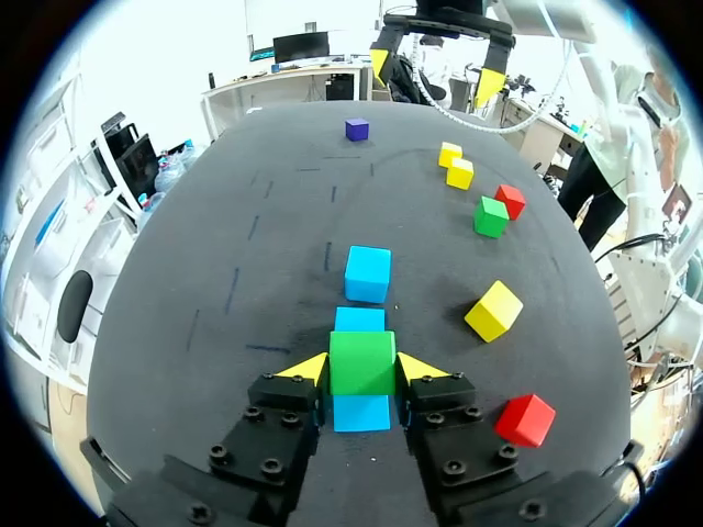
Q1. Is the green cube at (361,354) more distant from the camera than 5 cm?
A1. Yes.

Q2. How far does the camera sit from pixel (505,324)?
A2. Roughly 13.7 cm from the viewpoint.

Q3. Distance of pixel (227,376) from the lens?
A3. Looks like 13.9 cm.

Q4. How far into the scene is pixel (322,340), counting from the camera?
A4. Around 16.2 cm.

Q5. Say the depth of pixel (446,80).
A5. About 132.5 cm from the camera.

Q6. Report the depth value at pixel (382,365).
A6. Depth: 9.7 cm.

